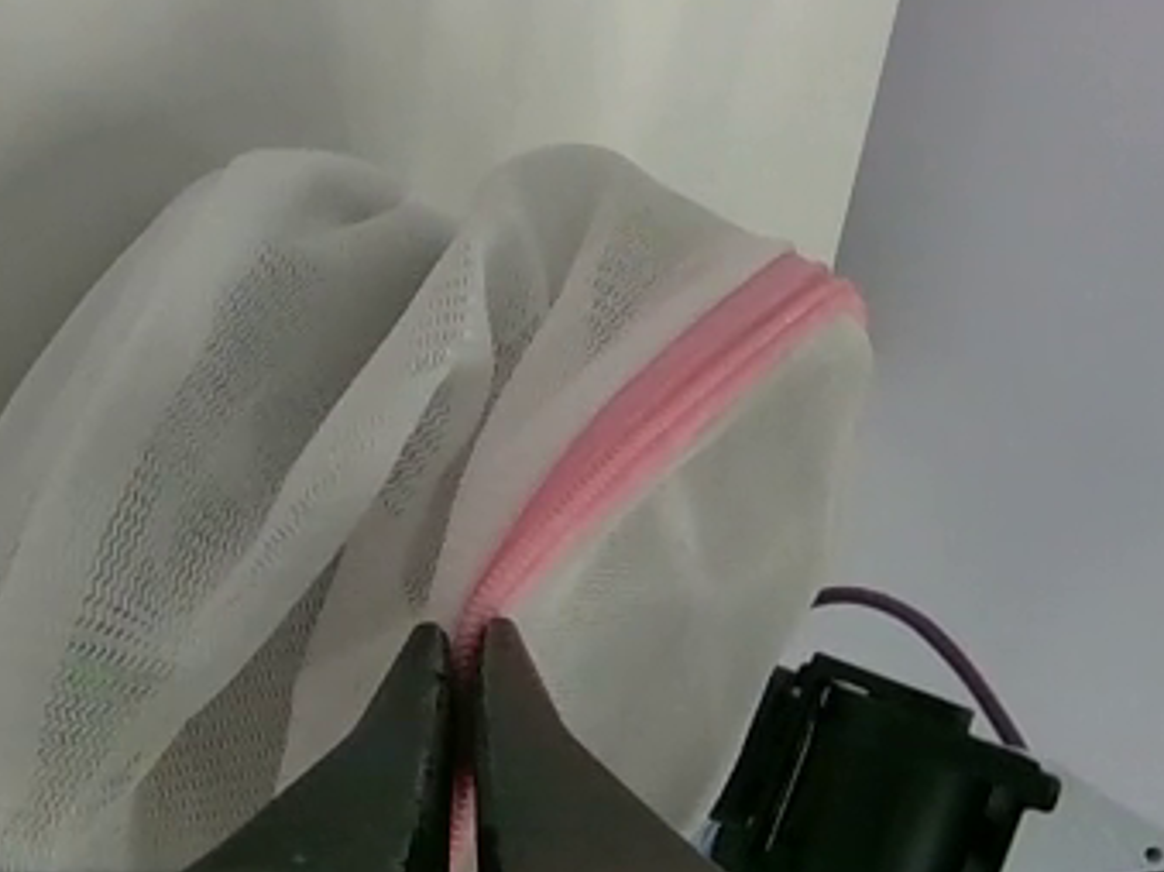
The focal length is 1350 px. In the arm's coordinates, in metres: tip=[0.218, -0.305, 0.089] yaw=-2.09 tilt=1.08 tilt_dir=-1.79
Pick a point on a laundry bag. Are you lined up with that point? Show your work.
Laundry bag: at (348, 413)
Spot straight below the gripper: (155, 536)
Error right in the picture ≈ 0.019 m
Error up in the picture ≈ 0.013 m
Picture right, in the arm's axes = (cos(yaw), sin(yaw)) = (cos(-2.09), sin(-2.09)) = (-0.496, -0.868)
Picture up, in the arm's axes = (-sin(yaw), cos(yaw)) = (0.868, -0.496)
Move = error right × picture right + error up × picture up = 0.019 × (-0.496, -0.868) + 0.013 × (0.868, -0.496) = (0.002, -0.023) m
Target = tip + move = (0.218, -0.305) + (0.002, -0.023) = (0.220, -0.328) m
Length of the move = √(0.002² + (-0.023)²) = 0.023 m
Lined up (within 0.02 m)? 0.023 ≥ 0.02, so no
